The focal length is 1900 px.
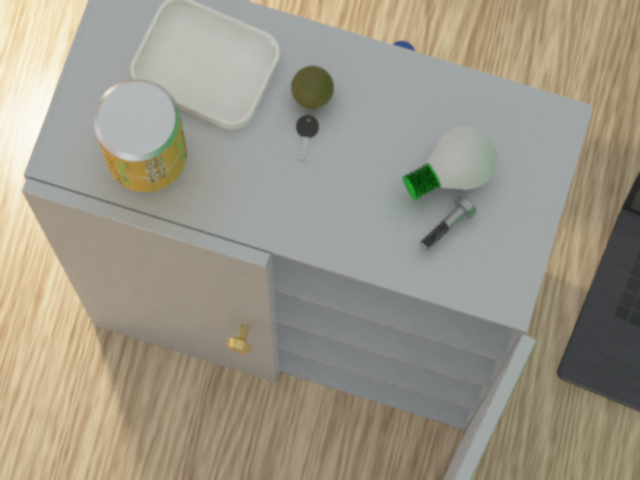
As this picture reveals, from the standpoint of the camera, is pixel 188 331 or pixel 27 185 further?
pixel 188 331

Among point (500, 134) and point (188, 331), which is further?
point (188, 331)

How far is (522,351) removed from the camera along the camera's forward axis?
5.548 feet

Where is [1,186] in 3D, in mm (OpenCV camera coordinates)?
(-397, -67, 2362)

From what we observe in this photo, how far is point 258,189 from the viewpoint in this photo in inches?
67.92

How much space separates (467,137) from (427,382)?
0.53 m

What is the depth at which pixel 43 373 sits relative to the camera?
2.31 m

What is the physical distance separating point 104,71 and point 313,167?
0.21 m

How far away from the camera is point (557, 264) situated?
2.34 metres

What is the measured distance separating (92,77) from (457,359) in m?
0.51

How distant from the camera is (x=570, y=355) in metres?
2.31

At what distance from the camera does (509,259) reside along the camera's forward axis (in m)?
1.71

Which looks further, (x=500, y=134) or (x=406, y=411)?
(x=406, y=411)

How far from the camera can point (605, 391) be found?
229.4 cm

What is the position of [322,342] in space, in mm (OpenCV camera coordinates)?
(3, 117, 2157)

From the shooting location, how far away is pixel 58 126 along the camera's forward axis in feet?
5.70

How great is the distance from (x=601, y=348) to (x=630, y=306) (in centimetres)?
6.4

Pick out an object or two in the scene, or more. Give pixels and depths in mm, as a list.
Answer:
- ball (312,87): 1709 mm
- tray (207,61): 1751 mm
